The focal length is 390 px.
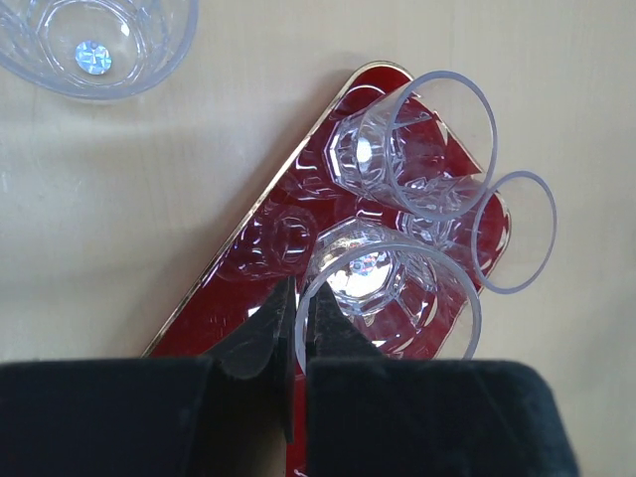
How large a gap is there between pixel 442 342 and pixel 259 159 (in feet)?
0.534

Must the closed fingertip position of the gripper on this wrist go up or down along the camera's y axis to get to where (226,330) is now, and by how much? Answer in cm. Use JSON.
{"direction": "down", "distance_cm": 3.0}

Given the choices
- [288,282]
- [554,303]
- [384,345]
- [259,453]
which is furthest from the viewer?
[554,303]

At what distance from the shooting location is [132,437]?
30mm

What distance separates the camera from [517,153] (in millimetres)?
293

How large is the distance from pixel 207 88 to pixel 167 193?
2.14 inches

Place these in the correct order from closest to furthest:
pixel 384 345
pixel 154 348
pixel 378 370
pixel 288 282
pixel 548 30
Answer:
pixel 378 370, pixel 288 282, pixel 154 348, pixel 384 345, pixel 548 30

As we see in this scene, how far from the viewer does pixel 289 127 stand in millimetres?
210

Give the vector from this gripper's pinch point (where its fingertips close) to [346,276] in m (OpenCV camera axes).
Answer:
(0.019, 0.001, 0.054)

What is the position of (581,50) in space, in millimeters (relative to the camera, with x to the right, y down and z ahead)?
(208, -155, 307)

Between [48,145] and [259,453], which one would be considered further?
[48,145]

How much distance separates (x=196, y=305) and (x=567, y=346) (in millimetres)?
351

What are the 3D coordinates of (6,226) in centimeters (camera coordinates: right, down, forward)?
(-13.3, -0.8, 16.2)

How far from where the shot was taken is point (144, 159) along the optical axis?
0.596 feet

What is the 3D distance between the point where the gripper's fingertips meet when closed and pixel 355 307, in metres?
0.069

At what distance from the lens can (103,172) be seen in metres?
0.175

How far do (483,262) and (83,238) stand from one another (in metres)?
0.245

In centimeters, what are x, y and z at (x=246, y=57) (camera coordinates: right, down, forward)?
(-3.7, -9.4, 19.4)

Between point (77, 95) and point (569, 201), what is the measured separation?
36.2 centimetres

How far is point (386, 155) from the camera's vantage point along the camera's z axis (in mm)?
192

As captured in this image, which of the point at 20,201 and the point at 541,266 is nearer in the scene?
the point at 20,201

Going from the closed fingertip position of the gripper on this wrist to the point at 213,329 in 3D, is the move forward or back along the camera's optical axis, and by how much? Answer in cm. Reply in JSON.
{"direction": "forward", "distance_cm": 5.6}

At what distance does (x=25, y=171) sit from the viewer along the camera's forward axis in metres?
0.162

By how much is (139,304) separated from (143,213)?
0.149 ft

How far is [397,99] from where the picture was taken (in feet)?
0.605

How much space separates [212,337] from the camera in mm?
206

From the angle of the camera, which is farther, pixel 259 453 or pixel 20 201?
pixel 20 201
